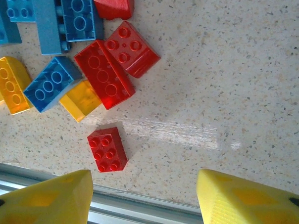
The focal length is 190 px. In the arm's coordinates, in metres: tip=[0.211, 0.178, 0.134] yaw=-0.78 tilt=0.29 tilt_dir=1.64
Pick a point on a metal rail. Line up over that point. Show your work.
Metal rail: pixel (131, 209)
Going straight down, the gripper lands at: (169, 109)
Offset right in the image ≈ -0.048 m
Offset up in the image ≈ -0.150 m
Image right, in the arm's axes = (cos(yaw), sin(yaw)) = (cos(-0.78), sin(-0.78)) = (0.711, -0.703)
Image up, in the arm's axes = (-sin(yaw), cos(yaw)) = (0.703, 0.711)
Move = offset right × image right + offset up × image up = -0.048 × (0.711, -0.703) + (-0.150) × (0.703, 0.711) = (-0.140, -0.073) m
New position = tip + move = (0.211, 0.178) + (-0.140, -0.073) = (0.071, 0.105) m
Distance to move = √((-0.140)² + (-0.073)²) = 0.158 m
Lined up to begin with (within 0.02 m)? 0.158 ≥ 0.02, so no
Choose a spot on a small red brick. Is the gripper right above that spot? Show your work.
Small red brick: pixel (107, 149)
Going straight down, the gripper lands at: (169, 109)
Offset right in the image ≈ -0.067 m
Offset up in the image ≈ -0.046 m
Image right, in the arm's axes = (cos(yaw), sin(yaw)) = (cos(-0.78), sin(-0.78)) = (0.711, -0.703)
Image up, in the arm's axes = (-sin(yaw), cos(yaw)) = (0.703, 0.711)
Move = offset right × image right + offset up × image up = -0.067 × (0.711, -0.703) + (-0.046) × (0.703, 0.711) = (-0.080, 0.014) m
New position = tip + move = (0.211, 0.178) + (-0.080, 0.014) = (0.131, 0.192) m
Distance to move = √((-0.080)² + 0.014²) = 0.081 m
Lined up (within 0.02 m)? 0.081 ≥ 0.02, so no
